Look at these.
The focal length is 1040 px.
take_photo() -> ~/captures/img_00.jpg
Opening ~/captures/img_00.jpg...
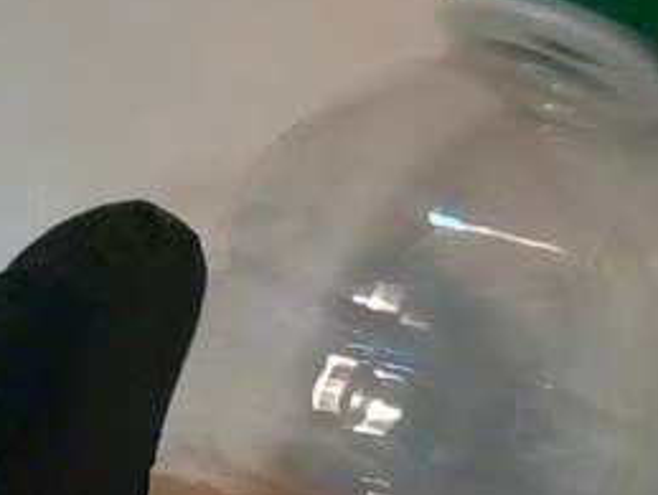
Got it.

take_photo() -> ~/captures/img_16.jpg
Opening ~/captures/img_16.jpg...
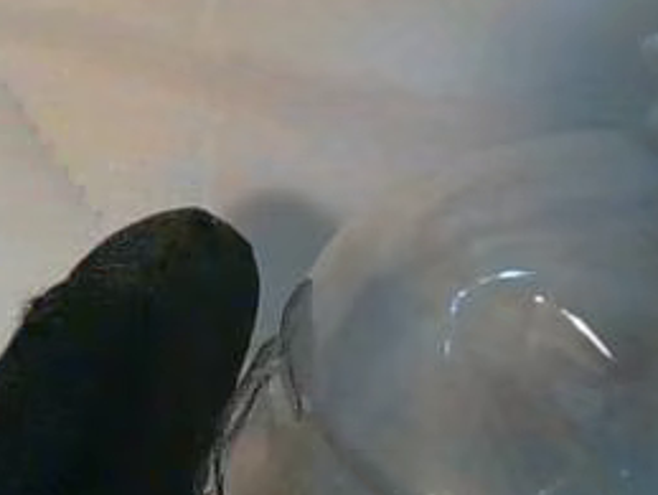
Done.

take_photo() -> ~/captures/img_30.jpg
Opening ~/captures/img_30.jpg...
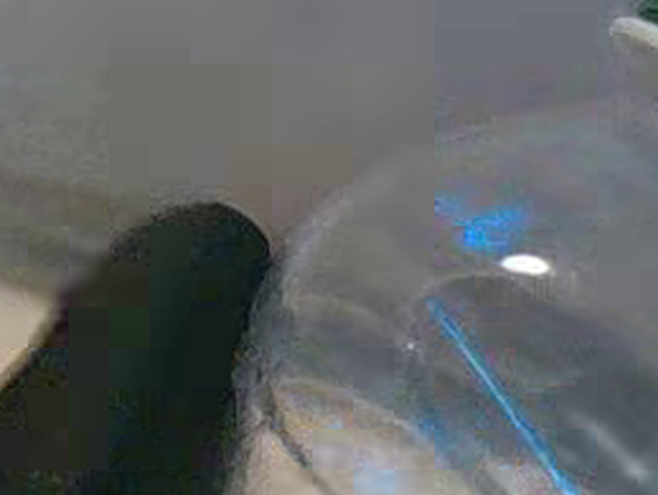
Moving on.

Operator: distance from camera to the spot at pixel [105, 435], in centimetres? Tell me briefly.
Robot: It's roughly 6.9 cm from the lens.
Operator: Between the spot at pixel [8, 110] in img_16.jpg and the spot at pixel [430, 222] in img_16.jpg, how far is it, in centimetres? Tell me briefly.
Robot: ~6.5 cm
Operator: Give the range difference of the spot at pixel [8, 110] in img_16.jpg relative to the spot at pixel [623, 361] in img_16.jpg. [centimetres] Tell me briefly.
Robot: Just about 5.1 cm.
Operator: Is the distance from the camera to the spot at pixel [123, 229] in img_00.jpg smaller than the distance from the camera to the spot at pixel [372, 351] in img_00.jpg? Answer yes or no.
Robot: Yes.
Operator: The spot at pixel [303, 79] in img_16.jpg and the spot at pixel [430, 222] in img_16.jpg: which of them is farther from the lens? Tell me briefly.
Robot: The spot at pixel [303, 79] in img_16.jpg, by depth.
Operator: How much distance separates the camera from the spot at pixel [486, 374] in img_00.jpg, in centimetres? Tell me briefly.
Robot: 12.8 cm from the camera.
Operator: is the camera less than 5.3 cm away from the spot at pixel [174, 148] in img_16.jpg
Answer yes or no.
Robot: No.
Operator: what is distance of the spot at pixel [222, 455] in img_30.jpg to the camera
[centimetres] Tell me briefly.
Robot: That's 8.6 cm.
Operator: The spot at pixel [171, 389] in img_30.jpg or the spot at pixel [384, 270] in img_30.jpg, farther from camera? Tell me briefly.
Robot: Farther: the spot at pixel [384, 270] in img_30.jpg
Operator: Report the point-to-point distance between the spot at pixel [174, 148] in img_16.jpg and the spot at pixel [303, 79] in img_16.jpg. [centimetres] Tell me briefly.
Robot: Straight line: 1.8 cm.
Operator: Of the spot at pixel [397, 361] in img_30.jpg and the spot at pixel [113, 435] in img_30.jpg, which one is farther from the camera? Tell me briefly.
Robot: Probably the spot at pixel [397, 361] in img_30.jpg.
